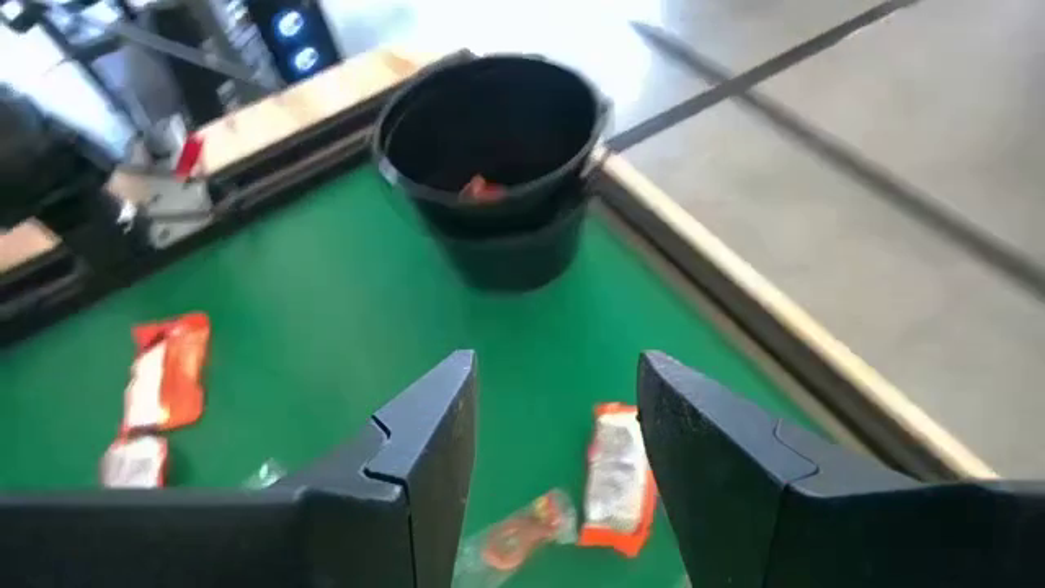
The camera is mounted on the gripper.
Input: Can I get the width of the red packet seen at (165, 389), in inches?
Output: 1.8 inches
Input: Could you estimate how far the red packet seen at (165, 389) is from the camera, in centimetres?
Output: 37.1 centimetres
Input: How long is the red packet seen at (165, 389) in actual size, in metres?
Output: 0.083 metres
